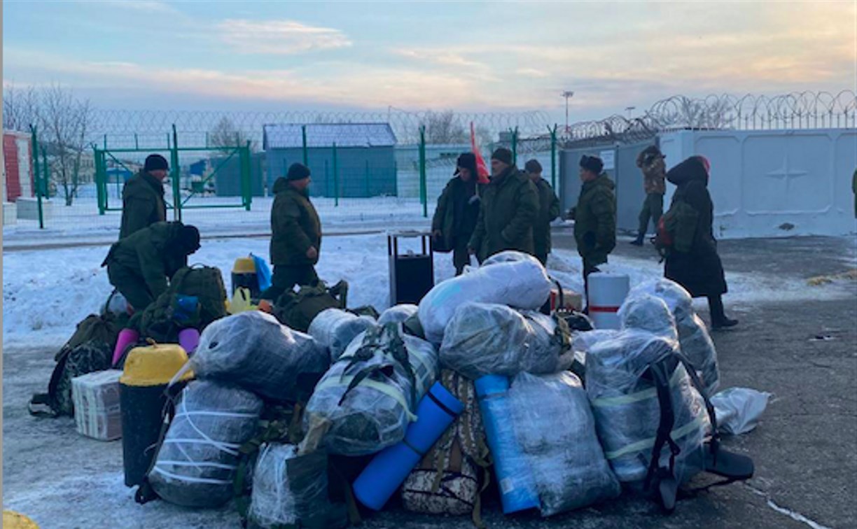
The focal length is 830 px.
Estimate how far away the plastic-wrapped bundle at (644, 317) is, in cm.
444.9
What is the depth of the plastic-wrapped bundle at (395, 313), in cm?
498.4
